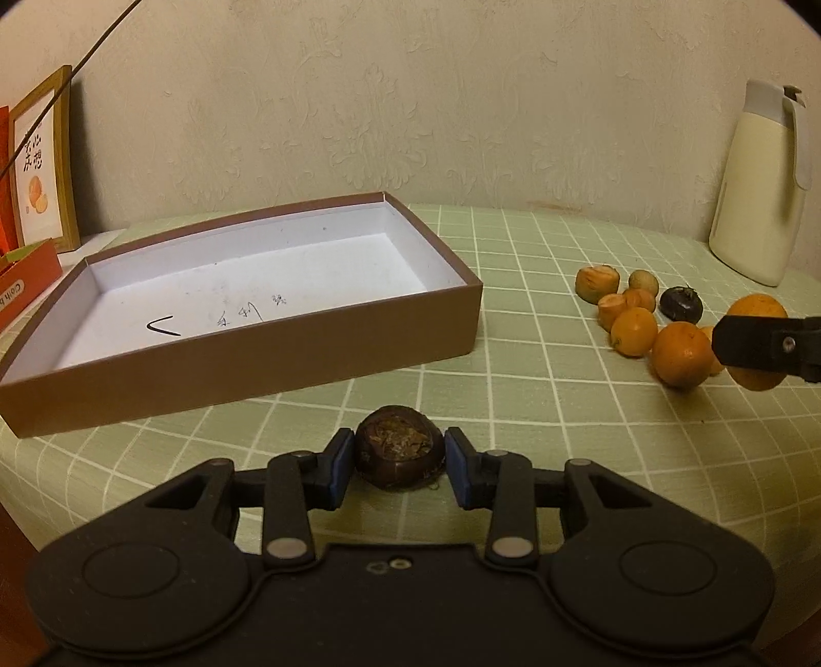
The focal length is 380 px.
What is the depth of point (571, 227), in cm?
41.0
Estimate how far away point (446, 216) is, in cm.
42.2
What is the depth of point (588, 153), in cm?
41.3
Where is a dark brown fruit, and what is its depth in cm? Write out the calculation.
Location: (397, 445)
Edge pixels: (399, 406), (399, 488)
Apparent size = 488 - 406 = 82 px
Physical size ~ 3.3 cm
Depth = focal length * physical size / apparent size = 380 * 3.3 / 82 = 15.3 cm
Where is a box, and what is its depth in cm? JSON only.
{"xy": [263, 302], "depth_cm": 27.6}
